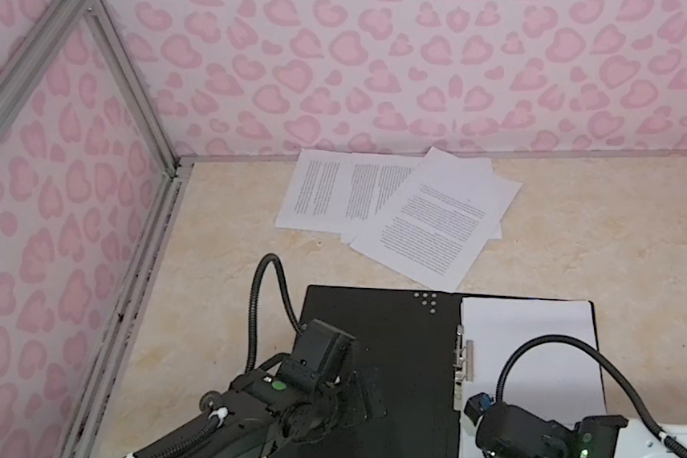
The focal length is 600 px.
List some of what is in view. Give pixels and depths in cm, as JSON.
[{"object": "aluminium frame diagonal bar", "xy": [71, 1], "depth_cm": 90.6}]
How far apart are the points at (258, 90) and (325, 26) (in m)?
0.196
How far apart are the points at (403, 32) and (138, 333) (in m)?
0.680
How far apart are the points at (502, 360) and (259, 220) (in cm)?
57.6
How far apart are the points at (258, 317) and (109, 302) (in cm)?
52.4
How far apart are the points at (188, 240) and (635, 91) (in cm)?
89.2
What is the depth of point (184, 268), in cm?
107.0
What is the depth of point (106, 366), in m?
0.990
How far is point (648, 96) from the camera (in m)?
1.161
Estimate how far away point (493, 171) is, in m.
1.206
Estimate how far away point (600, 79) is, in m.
1.135
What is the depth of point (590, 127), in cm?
122.4
